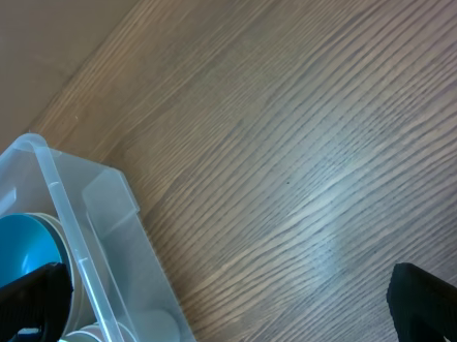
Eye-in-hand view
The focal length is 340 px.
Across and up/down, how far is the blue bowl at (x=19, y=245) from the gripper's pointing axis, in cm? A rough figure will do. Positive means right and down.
-27, 21
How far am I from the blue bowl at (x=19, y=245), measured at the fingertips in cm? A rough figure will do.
44
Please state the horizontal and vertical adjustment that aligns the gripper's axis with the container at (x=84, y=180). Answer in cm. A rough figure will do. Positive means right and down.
-17, 12
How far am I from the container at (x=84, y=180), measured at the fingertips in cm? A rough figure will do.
36
